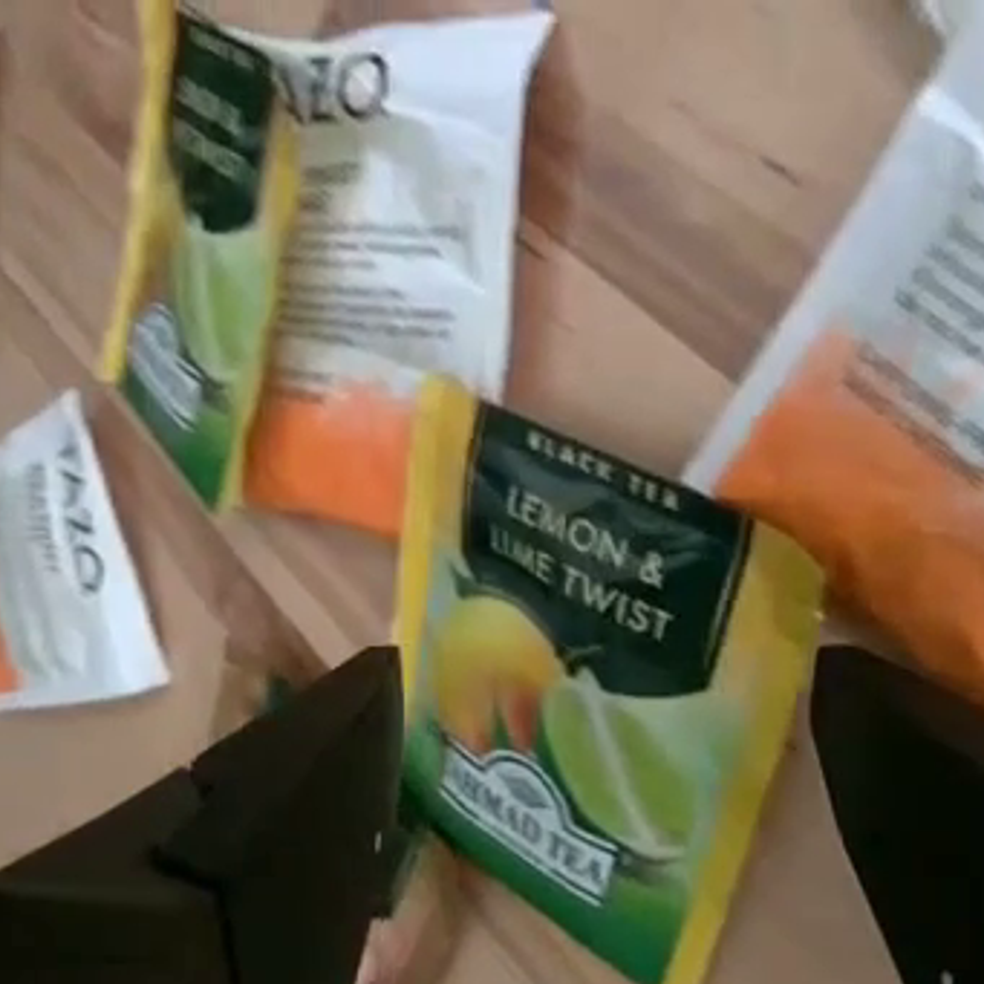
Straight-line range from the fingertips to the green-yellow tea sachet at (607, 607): 1.6 cm.
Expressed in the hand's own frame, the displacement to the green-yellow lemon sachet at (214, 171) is 6.8 cm left, 5.6 cm up and 8.0 cm forward.
